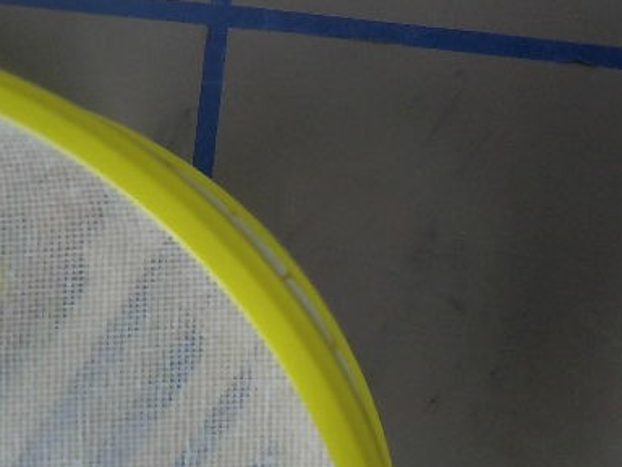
Question: Judging from the image, how far is the surface at column 352, row 394 from the surface at column 209, row 365?
Answer: It's about 3.9 centimetres.

Question: Depth to the surface at column 209, row 365, please.
Answer: The depth is 14.8 centimetres.

Question: Can you tell me which is farther away, the surface at column 352, row 394 or the surface at column 606, row 17?
Answer: The surface at column 606, row 17 is the more distant one.

Question: Tell me how far into the scene the surface at column 561, row 115 sits, measured from the camera.
Answer: I'd estimate 35.5 centimetres.

Question: Quick one: depth of the surface at column 425, row 115?
Answer: Depth: 35.8 centimetres.

Question: how far between the surface at column 89, row 34 and the surface at column 425, row 115
Answer: My estimate is 16.4 centimetres.

